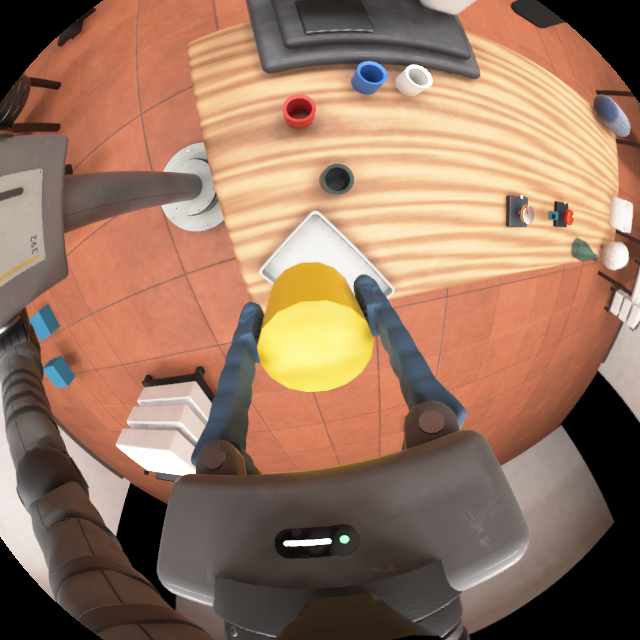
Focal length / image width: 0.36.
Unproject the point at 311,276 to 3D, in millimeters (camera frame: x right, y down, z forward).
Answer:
(-6, -29, 154)

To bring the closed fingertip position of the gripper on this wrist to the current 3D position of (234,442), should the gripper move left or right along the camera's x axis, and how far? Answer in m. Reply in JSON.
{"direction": "left", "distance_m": 0.028}

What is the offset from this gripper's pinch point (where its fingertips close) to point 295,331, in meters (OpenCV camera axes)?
(-0.006, 0.015, -0.051)

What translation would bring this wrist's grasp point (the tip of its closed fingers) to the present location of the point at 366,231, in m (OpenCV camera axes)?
(0.130, -0.224, 0.399)

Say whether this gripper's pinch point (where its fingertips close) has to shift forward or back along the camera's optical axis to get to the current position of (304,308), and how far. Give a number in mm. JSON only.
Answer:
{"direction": "back", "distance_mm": 54}

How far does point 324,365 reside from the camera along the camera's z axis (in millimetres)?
140

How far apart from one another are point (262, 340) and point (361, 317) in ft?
0.191

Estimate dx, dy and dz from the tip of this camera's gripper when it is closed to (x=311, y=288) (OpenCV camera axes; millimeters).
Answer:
(2, -9, -40)

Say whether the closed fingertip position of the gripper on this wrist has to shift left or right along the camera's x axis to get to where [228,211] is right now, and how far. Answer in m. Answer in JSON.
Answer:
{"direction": "left", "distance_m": 0.225}

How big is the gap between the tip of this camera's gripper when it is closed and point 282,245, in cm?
41.7

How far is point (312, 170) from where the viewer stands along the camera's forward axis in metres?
0.485

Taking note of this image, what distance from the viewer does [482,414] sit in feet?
8.889

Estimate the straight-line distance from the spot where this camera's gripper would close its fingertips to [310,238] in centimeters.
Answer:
44.3

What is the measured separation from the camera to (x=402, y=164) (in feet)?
1.583

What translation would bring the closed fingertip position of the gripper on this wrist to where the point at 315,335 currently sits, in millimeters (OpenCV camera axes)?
(5, 18, -49)

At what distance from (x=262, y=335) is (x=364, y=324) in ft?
0.192

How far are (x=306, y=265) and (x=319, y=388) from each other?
0.299ft

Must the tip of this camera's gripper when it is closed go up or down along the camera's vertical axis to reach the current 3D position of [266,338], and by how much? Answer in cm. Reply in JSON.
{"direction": "down", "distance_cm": 2.0}

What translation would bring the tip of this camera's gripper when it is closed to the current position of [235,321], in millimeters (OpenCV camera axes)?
(-589, 20, 1395)

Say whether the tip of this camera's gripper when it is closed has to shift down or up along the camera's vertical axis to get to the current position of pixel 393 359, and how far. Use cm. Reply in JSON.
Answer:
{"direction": "down", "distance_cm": 2.9}
